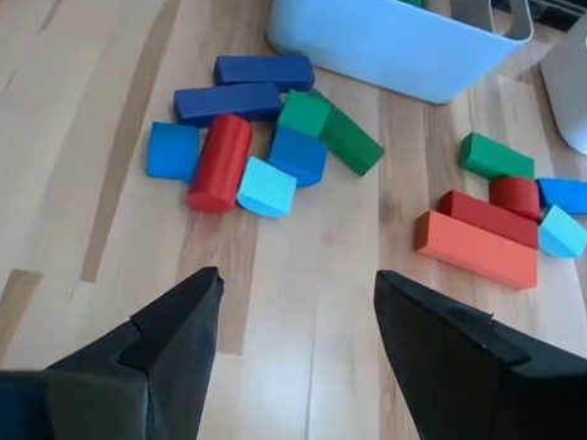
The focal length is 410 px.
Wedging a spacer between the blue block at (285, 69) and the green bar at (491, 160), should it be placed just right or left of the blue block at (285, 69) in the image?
Right.

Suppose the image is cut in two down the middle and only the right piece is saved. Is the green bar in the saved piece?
Yes.

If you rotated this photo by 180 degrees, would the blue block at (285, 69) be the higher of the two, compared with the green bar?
No.

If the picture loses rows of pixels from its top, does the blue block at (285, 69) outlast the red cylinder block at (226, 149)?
No.

